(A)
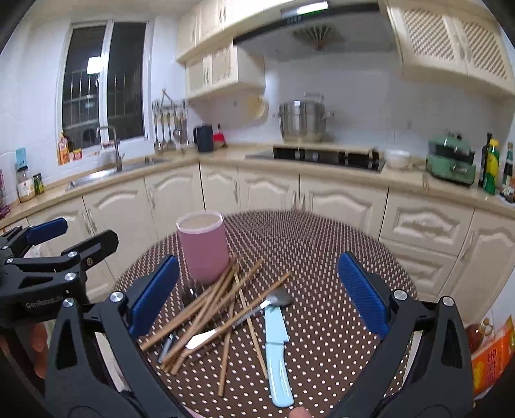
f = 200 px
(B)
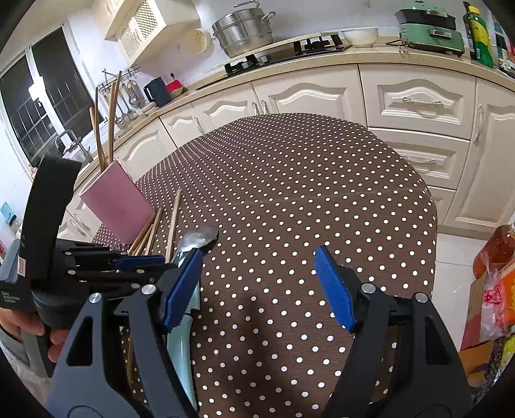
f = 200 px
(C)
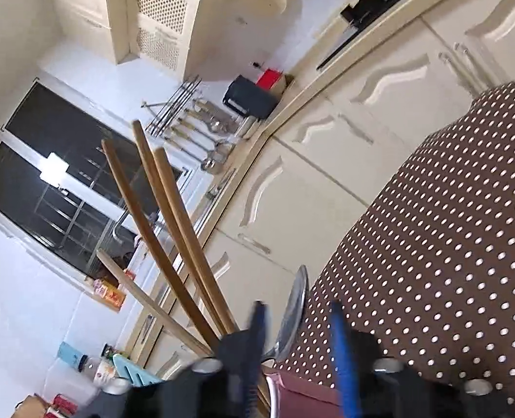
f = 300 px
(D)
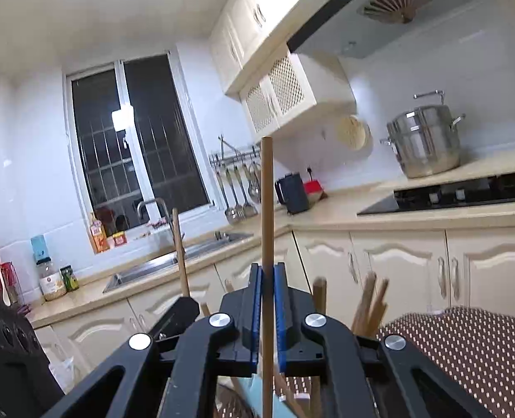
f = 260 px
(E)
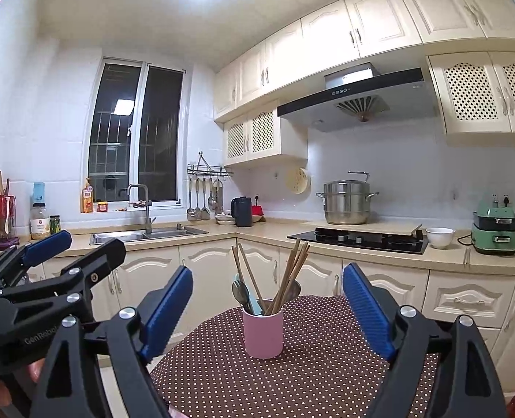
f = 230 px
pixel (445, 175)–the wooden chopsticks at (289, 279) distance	1205 mm
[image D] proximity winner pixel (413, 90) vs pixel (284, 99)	pixel (413, 90)
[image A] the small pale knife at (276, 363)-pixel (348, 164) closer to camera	the small pale knife at (276, 363)
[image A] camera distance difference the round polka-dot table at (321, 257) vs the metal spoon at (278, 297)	100 mm
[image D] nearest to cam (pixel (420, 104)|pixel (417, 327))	pixel (417, 327)
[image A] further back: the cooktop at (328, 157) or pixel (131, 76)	pixel (131, 76)
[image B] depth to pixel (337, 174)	202 mm
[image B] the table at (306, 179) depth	215 mm
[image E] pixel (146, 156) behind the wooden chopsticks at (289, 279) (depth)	1305 mm
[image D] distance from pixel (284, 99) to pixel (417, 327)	1346 mm
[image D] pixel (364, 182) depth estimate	1475 mm
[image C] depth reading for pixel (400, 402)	54 mm
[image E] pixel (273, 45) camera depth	1366 mm
